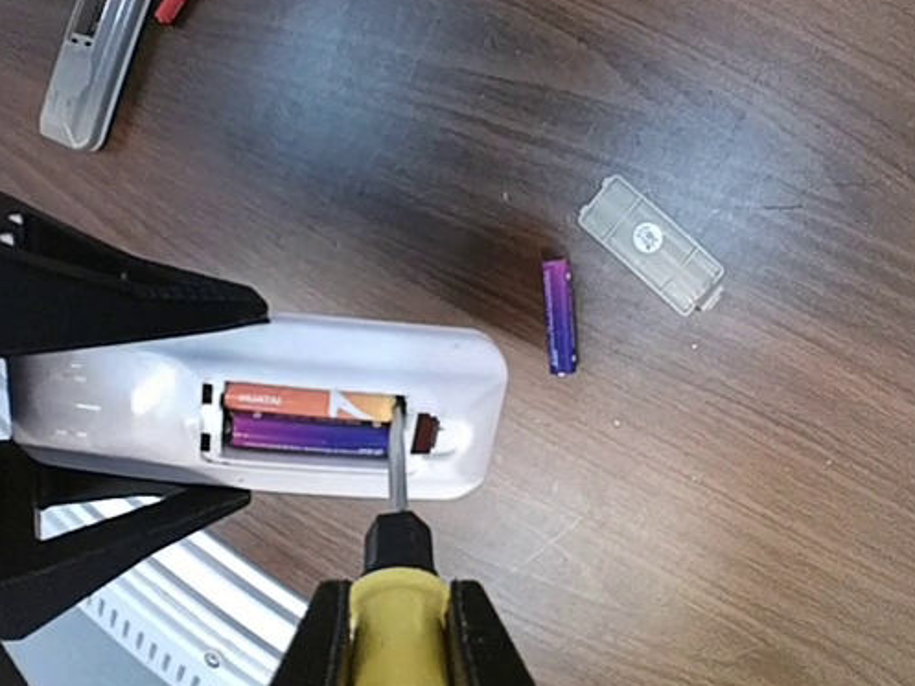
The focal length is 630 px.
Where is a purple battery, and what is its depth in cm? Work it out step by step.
Pixel: (558, 280)
Edge pixels: (556, 260), (564, 374)
Apparent size = √((564 − 556)² + (374 − 260)²) = 114 px
Actual size ≈ 4.3 cm
Depth = focal length × actual size ÷ apparent size = 630 × 4.3 ÷ 114 = 23.8 cm
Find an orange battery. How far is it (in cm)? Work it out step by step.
Pixel: (243, 396)
Edge pixels: (224, 396), (393, 410)
Apparent size = √((393 − 224)² + (410 − 396)²) = 170 px
Actual size ≈ 4.2 cm
Depth = focal length × actual size ÷ apparent size = 630 × 4.2 ÷ 170 = 15.6 cm
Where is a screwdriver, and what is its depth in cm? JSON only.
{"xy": [400, 594], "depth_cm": 8.4}
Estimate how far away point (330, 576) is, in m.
0.28
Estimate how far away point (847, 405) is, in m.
0.20
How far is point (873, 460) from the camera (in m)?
0.19
